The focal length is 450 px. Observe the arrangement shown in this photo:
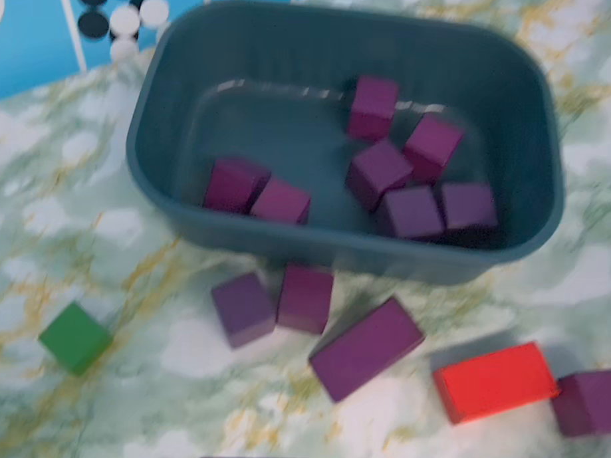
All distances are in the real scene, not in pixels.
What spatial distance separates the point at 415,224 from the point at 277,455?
0.15m

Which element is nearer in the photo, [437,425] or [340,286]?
[437,425]

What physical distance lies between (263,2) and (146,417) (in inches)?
10.30

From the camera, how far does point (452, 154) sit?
0.32 metres

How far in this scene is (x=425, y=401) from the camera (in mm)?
268

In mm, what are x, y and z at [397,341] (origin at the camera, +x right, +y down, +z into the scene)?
(51, 61, 262)

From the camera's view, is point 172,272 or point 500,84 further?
point 500,84

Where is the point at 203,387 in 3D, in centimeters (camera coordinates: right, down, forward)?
(-6.1, 8.9, 25.5)

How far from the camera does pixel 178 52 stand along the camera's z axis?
30.0 cm

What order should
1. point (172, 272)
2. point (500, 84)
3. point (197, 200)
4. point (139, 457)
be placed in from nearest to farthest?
point (139, 457)
point (172, 272)
point (197, 200)
point (500, 84)

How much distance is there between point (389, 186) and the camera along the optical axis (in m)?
0.30

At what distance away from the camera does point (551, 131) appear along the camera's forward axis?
0.28 metres

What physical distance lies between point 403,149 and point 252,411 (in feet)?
0.62

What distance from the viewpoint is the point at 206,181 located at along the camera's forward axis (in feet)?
1.04

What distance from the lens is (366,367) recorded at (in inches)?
10.30

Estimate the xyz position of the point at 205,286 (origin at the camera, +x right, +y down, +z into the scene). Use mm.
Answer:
(-66, 35, 284)

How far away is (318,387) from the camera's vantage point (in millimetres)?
264

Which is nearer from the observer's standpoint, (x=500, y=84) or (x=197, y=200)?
(x=197, y=200)

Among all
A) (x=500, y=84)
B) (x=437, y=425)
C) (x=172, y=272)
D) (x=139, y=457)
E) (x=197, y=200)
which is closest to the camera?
(x=139, y=457)

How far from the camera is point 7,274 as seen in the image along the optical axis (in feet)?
0.89

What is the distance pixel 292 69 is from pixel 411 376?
0.726 feet

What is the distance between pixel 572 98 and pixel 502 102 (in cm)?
9.4

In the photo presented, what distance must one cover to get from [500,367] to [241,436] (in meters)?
0.15
